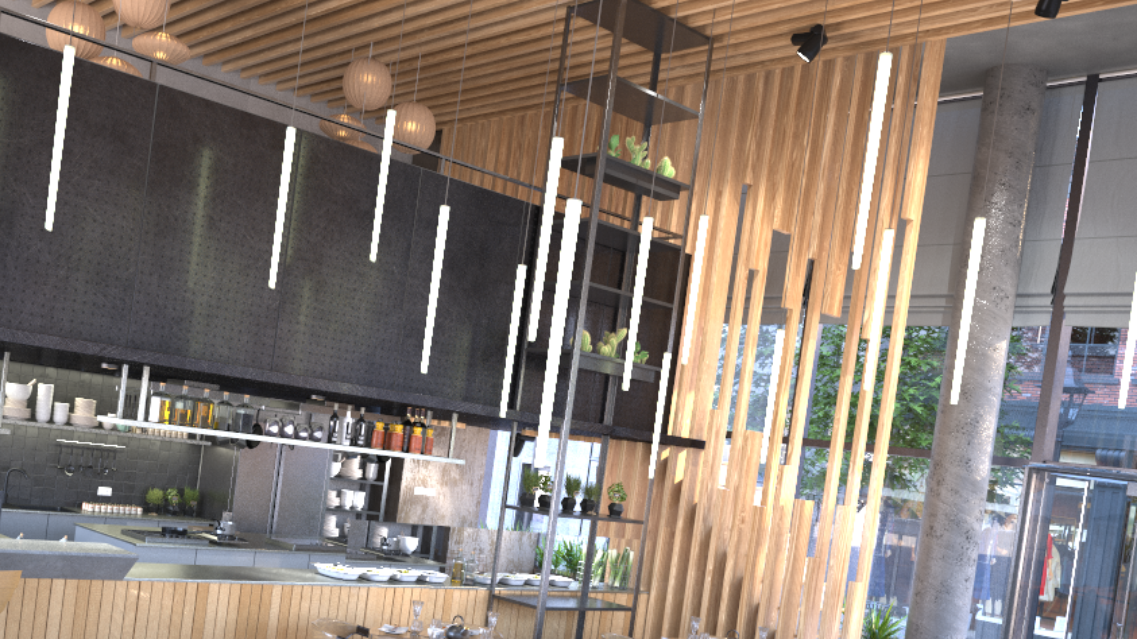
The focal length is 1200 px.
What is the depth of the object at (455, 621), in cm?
832.1
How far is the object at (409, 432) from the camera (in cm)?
961.0
